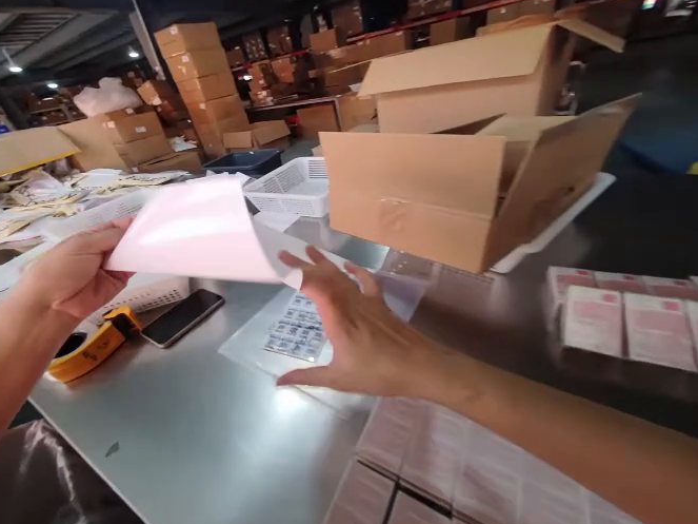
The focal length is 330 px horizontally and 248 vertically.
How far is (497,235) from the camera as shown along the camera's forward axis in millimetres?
479

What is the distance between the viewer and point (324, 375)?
0.290m

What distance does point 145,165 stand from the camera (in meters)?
3.722

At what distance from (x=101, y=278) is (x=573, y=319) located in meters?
0.570

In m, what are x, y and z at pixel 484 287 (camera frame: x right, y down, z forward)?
(0.240, 0.054, 0.735)

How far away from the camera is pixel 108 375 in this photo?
2.014ft

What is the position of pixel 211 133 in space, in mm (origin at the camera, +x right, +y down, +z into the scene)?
(-1788, -2282, 3905)

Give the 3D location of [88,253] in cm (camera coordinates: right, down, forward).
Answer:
(-18.5, -0.4, 20.5)

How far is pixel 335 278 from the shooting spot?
29.5 centimetres

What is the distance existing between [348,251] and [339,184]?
517 mm

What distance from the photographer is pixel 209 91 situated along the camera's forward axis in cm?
351.4

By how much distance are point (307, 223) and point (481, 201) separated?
60.7 cm

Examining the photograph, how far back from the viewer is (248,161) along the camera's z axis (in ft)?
6.980

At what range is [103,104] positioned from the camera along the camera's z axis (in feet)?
11.256

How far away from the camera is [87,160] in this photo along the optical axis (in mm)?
1606
